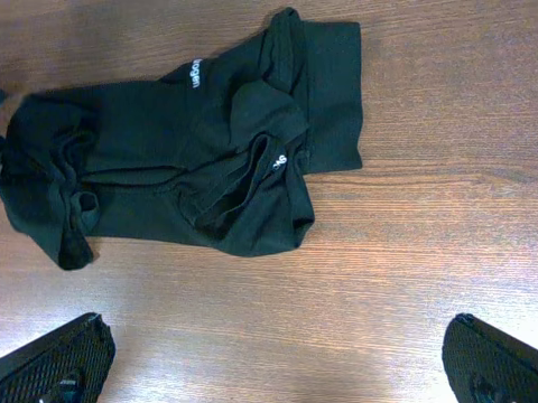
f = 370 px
If a tag for the gripper must sit beside it facing away from the white printed logo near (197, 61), should it go on the gripper's right or left side?
Answer: right
Relative to the white printed logo, does the gripper go away from or toward it when sliding slightly right in the camera's view?
Answer: away from
